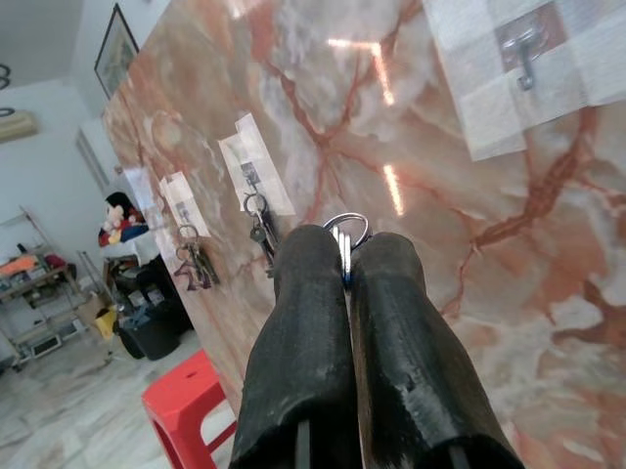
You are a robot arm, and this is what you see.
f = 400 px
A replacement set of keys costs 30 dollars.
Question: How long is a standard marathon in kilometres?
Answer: About 42.2 kilometres

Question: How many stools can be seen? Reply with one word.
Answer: One

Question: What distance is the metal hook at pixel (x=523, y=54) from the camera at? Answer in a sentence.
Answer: Relative to the camera, the metal hook at pixel (x=523, y=54) sits at a depth of 0.214 m.

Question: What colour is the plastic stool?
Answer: The stool is red.

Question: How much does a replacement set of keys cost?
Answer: 30 dollars

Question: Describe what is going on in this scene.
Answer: A dark two-fingered gripper is holding a metal ring with keys in front of a marble-patterned panel. Hooks are taped to the panel, and more bunches of keys hang from some of them. A room with a stool, shelves and assorted clutter can be seen off to the left.

